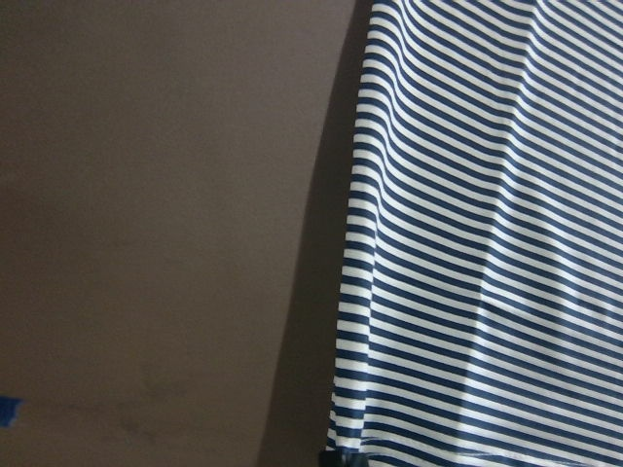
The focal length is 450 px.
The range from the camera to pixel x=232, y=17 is 18.0 cm.
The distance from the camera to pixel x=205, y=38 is 17.7 cm.
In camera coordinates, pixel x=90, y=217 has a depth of 16.5 cm.
